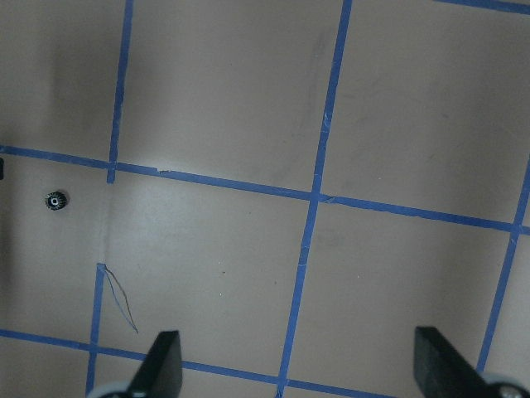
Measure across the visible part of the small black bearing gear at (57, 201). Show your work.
Real size ≈ 2.4 cm
Opposite edges: (45, 201), (66, 201)
Apparent size = 66 - 45 = 21 px
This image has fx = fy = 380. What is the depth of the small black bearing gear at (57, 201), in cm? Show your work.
Distance from the camera = focal length · real size / apparent size = 380 · 2.4 / 21 = 43.4 cm
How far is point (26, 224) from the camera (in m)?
0.484
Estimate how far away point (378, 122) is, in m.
0.442
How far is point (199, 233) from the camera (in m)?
0.473
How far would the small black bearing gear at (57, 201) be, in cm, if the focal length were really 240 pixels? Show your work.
Distance from the camera = focal length · real size / apparent size = 240 · 2.4 / 21 = 27.4 cm
